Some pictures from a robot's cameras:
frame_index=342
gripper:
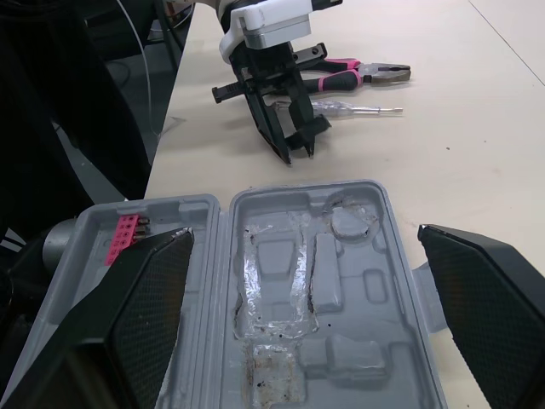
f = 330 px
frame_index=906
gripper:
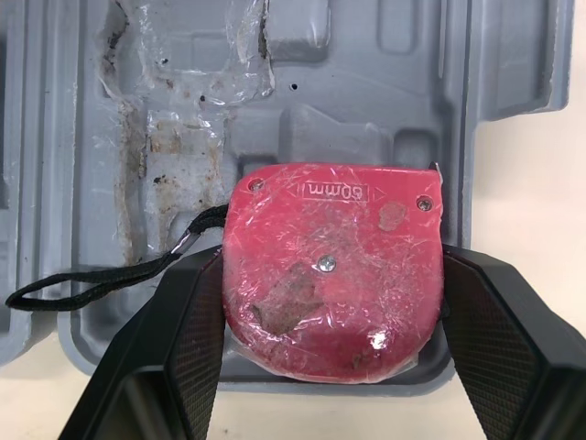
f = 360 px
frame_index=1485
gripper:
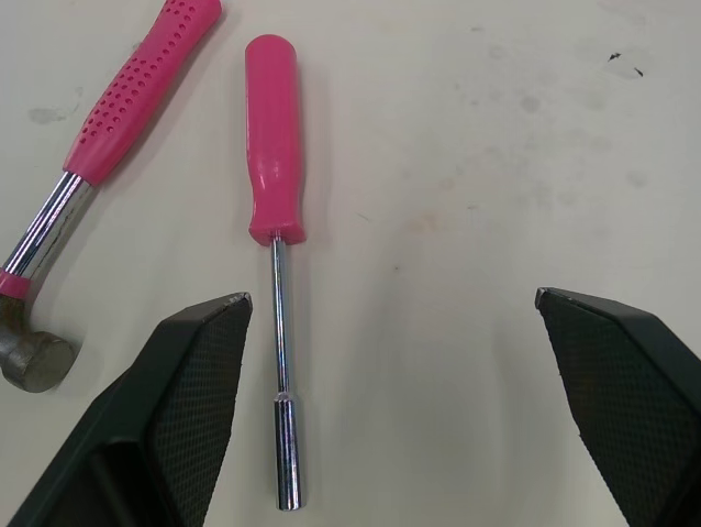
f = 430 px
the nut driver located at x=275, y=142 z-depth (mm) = 156
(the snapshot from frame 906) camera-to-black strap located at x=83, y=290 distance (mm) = 112
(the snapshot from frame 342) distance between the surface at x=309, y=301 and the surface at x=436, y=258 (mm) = 143
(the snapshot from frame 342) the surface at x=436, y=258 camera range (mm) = 94
